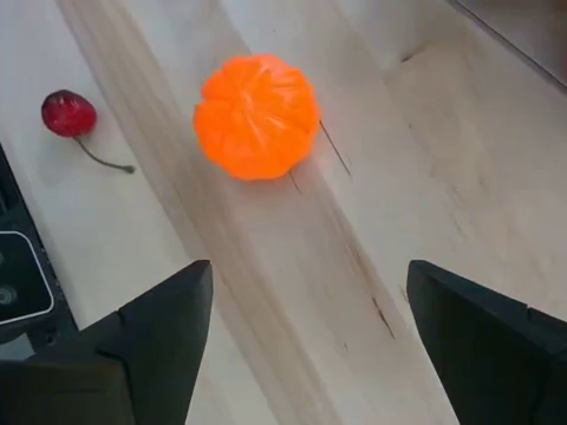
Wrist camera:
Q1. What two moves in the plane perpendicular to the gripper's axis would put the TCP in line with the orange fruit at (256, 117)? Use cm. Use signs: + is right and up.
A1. -2.1, 3.8

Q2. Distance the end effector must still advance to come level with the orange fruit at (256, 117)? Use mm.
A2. 52

